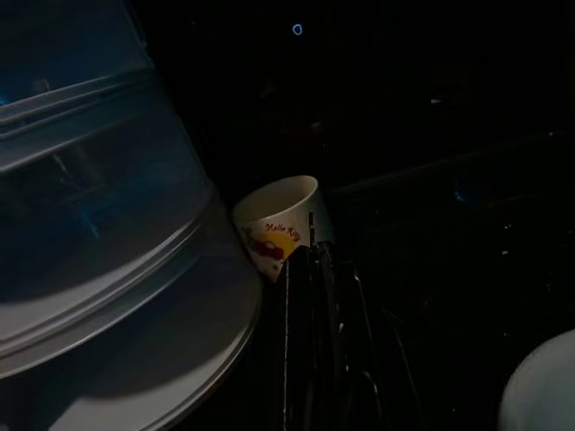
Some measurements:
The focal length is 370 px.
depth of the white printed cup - 31.4 cm
